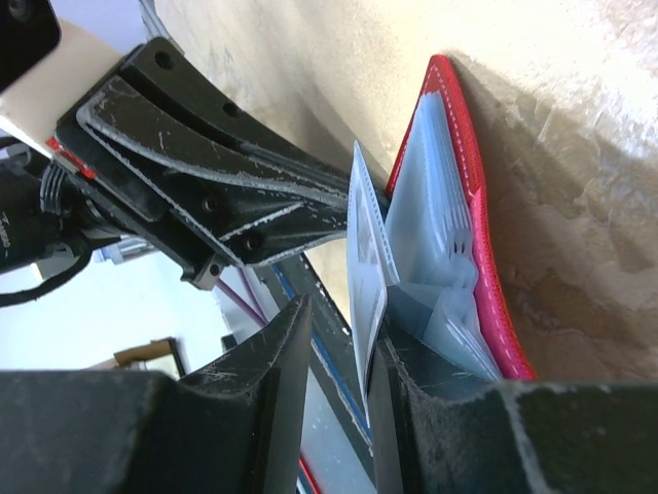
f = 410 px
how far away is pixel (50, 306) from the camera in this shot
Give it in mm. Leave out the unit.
2488
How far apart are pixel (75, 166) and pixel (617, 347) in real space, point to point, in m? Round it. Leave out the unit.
0.19
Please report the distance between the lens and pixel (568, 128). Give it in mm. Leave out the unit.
100
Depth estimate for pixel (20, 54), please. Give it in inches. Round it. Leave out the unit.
6
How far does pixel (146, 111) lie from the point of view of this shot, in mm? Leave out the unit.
154
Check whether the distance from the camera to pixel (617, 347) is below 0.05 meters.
no
